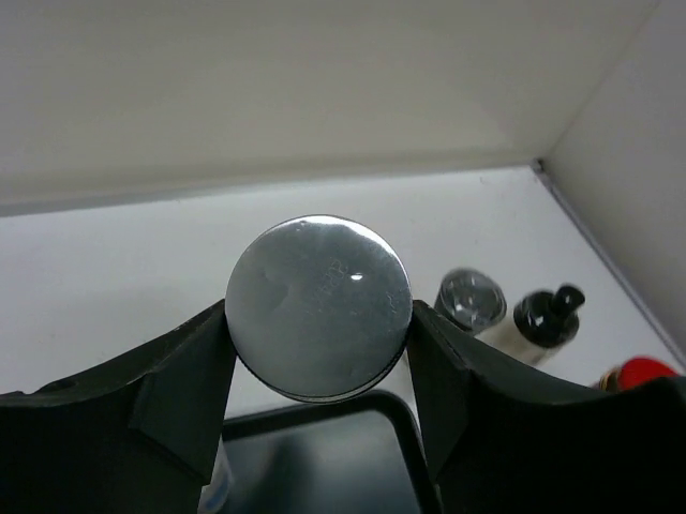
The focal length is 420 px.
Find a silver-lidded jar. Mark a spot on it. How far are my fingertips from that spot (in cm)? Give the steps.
Where the fingertips would meet: at (321, 309), depth ~ 14.9 cm
Silver-lidded jar: at (318, 300), depth ~ 12.7 cm
Ahead = object depth - fingertip depth = 12.7 - 14.9 = -2.2 cm
Right of the fingertips ~ 0.0 cm
Down from the fingertips ~ -0.5 cm
Straight-line distance = sqrt(ahead**2 + right**2 + down**2) = sqrt((-2.2)**2 + 0.0**2 + (-0.5)**2) = 2.3 cm
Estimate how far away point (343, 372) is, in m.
0.123
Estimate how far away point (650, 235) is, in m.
0.605
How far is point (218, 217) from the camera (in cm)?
54.3
